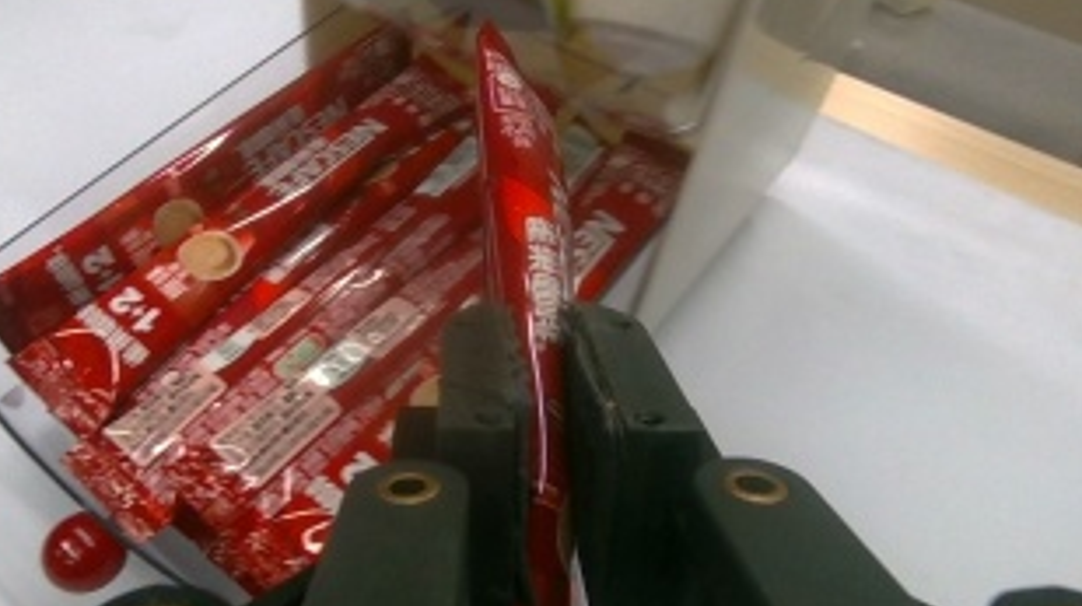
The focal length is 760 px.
Q1. From the camera's view, to catch the sachet seen at (x=519, y=225) before it topples sideways into the sachets seen at (x=253, y=327), put the support on its left or right side?
A1. Left

Q2. To shift a digital zoom from framing the sachets seen at (x=253, y=327) to framing the sachet seen at (x=519, y=225), which horizontal direction must the view pan in the image, right or left?
A2. Right

Q3. Moving your eyes downward from the top of the picture, which do you hit first: the sachet seen at (x=519, y=225) or the red knob seen at (x=82, y=555)?
A3. The sachet

Q4. To stretch a string straight from the camera to one object, which needs the shorter string, the sachet seen at (x=519, y=225) or the sachets seen at (x=253, y=327)?
A4. The sachet

Q5. If I push the red knob seen at (x=82, y=555) from its left side, will it move away from the centre or toward the centre of the photo?
A5. Toward the centre

Q6. Where should a robot be, right or left of the red knob seen at (x=82, y=555), to pull it away from the side edge of the picture it's nearest?
A6. Right

